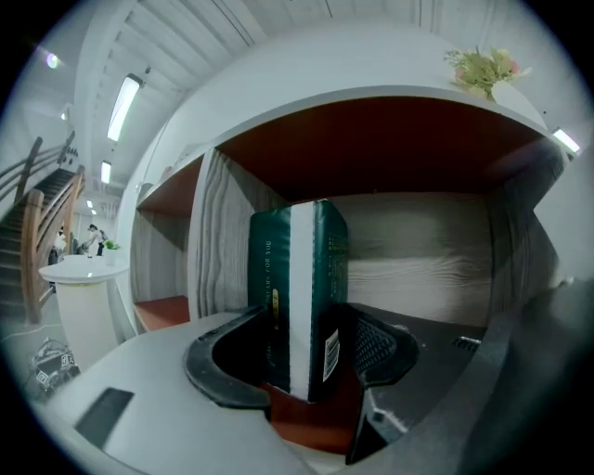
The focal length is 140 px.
Query: Say whether the grey vertical divider is located less than 6.3 cm from the camera that shot this. True or false?
Result: False
